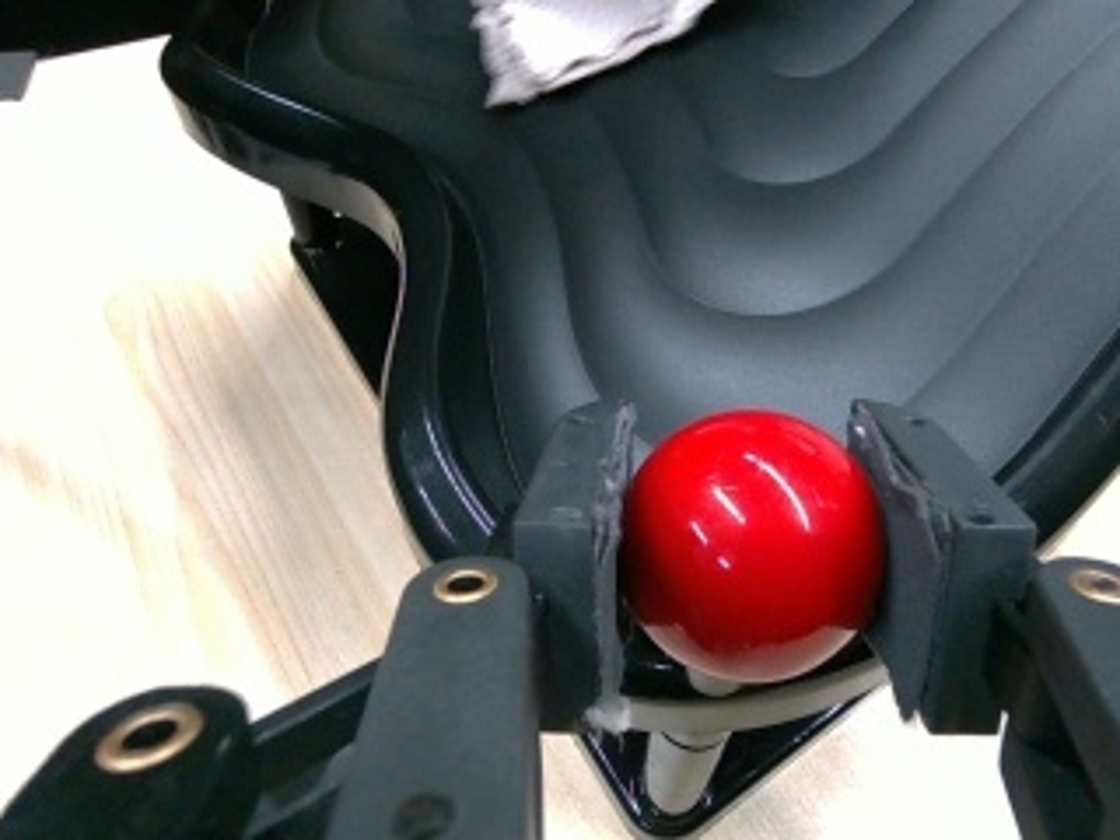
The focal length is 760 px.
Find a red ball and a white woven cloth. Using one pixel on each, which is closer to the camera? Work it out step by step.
Red ball: pixel (754, 547), depth ≈ 8.2 cm
White woven cloth: pixel (554, 43), depth ≈ 20.1 cm
Depths: 8.2 < 20.1
Closer to the camera: red ball
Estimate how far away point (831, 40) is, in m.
0.172
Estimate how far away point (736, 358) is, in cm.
14.9
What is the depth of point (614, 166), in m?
0.181
